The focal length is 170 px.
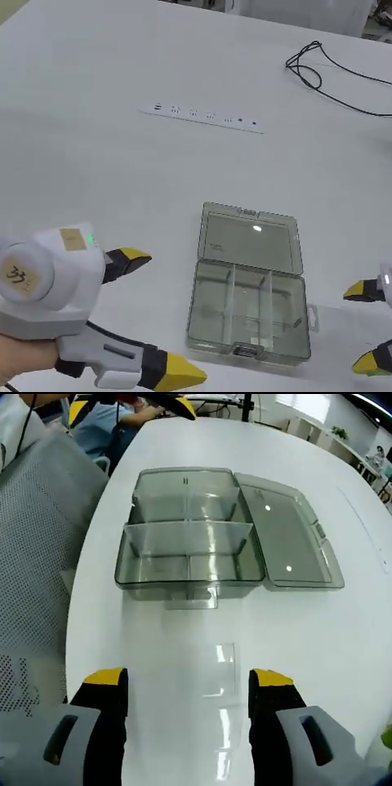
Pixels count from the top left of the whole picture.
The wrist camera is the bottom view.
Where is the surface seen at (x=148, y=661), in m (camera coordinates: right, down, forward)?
(-0.042, 0.064, 0.141)

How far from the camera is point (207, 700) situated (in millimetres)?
130

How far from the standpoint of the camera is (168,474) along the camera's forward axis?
7.07 inches

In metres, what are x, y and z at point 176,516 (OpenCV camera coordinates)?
(-0.023, -0.093, 0.201)

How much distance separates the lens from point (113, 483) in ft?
0.767

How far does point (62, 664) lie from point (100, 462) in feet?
3.050

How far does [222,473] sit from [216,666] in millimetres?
218

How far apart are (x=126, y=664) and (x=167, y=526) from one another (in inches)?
5.06

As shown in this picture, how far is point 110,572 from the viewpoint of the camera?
17.1 cm

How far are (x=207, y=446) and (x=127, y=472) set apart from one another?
0.198 m

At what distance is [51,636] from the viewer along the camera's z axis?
0.452ft

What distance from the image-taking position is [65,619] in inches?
6.39

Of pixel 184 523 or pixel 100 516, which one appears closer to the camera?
pixel 184 523

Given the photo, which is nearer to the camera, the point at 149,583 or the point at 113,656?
the point at 149,583

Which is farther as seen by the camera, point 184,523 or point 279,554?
point 279,554

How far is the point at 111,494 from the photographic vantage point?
0.222 m

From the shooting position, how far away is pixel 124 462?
0.866 feet
